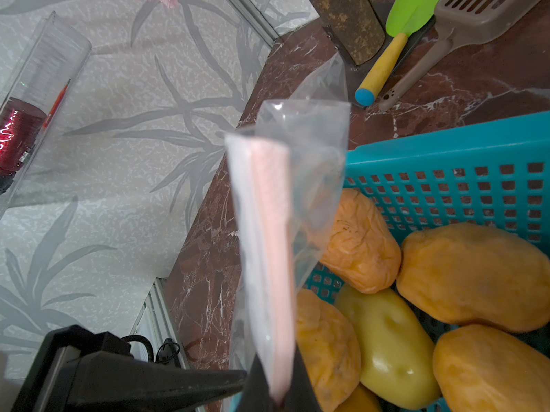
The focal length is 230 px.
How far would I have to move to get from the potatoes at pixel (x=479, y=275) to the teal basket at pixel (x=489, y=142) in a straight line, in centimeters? 7.5 cm
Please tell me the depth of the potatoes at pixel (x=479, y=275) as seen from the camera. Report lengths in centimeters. Approximately 14.1 cm.
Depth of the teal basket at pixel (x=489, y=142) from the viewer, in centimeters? It's roughly 12.2 cm from the lens.
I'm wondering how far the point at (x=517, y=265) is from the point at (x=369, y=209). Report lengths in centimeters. Roughly 8.7 cm in a straight line.
